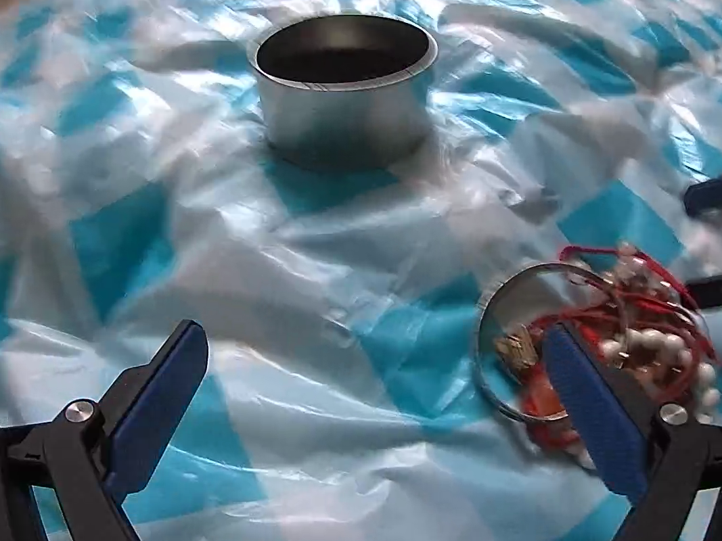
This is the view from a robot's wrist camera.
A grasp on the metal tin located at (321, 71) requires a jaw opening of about 84 mm.
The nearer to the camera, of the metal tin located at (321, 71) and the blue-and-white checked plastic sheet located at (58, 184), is the blue-and-white checked plastic sheet.
